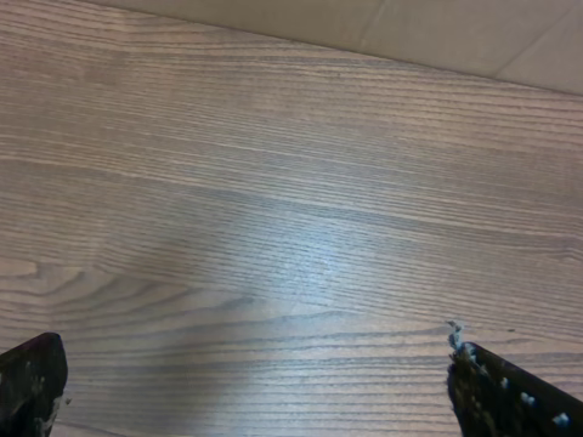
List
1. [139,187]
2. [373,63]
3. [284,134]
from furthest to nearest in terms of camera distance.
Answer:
1. [373,63]
2. [284,134]
3. [139,187]

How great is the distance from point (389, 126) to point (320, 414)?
0.272 meters

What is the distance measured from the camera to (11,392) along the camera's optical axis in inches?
2.82

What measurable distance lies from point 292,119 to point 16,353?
0.333 meters

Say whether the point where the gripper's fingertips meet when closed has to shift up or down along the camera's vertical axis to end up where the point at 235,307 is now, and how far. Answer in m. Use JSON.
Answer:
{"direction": "down", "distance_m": 0.044}

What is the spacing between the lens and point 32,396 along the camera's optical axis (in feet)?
0.258

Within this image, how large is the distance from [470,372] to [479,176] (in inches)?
13.70

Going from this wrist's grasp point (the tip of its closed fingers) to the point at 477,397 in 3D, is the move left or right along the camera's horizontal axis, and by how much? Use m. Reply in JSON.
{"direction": "right", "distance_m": 0.048}

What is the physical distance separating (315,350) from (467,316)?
144 millimetres

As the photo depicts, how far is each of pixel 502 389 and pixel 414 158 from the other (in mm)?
335

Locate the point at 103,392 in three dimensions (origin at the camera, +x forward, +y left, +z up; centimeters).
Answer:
(31.2, 15.4, -14.4)

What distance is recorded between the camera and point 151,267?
336mm

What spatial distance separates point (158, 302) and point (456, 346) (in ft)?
0.878

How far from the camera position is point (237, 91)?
1.235 ft

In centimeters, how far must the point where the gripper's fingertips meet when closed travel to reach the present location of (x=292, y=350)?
26.0

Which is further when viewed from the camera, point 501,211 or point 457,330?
point 501,211

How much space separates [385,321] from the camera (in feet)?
1.179

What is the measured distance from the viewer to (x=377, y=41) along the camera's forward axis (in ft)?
1.267

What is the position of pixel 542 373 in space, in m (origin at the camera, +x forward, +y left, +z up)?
(0.373, -0.228, -0.141)

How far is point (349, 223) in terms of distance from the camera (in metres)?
0.370

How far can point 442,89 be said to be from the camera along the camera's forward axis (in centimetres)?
40.9

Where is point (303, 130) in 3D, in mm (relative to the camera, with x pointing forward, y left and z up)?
(379, -10, 84)

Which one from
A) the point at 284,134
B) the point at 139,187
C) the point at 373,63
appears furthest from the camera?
the point at 373,63

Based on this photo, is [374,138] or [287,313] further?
[374,138]

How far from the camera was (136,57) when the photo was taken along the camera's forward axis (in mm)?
367

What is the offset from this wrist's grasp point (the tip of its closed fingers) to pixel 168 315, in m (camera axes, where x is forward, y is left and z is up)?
(0.236, 0.098, -0.049)

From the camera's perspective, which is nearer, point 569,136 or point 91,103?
point 91,103
